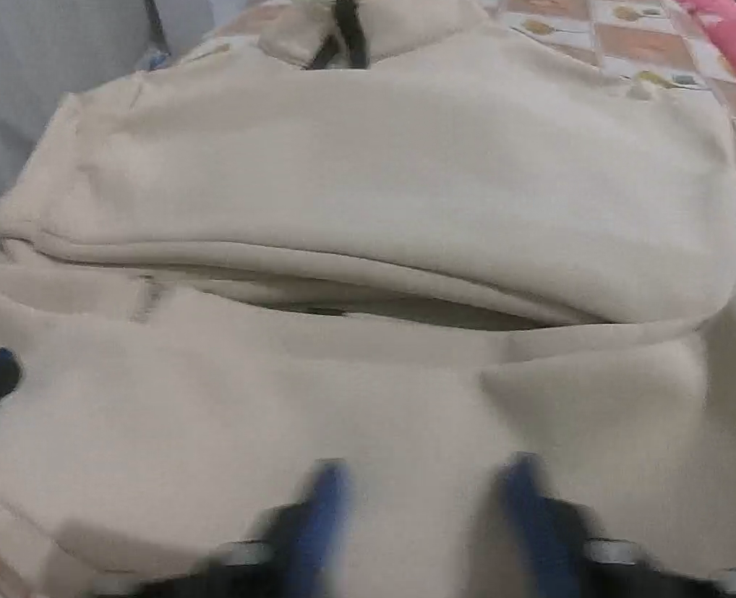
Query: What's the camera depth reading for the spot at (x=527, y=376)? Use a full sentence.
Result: Measured from the camera, the spot at (x=527, y=376) is 12.3 centimeters away.
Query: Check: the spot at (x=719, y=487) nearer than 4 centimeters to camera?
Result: no
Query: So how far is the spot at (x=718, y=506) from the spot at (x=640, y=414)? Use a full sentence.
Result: The Euclidean distance from the spot at (x=718, y=506) to the spot at (x=640, y=414) measures 3.8 centimeters.
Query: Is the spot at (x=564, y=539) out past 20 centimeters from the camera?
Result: no
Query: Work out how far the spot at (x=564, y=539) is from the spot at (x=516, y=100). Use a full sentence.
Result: From the spot at (x=564, y=539) to the spot at (x=516, y=100) it is 21.2 centimeters.
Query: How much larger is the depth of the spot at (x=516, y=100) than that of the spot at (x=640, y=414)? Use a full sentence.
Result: From the camera, the spot at (x=516, y=100) is more distant than the spot at (x=640, y=414) by 10.2 centimeters.
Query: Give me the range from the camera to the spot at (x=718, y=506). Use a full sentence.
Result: Relative to the camera, the spot at (x=718, y=506) sits at a depth of 8.6 centimeters.
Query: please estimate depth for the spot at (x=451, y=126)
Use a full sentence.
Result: From the viewpoint of this photo, the spot at (x=451, y=126) is 20.3 centimeters away.
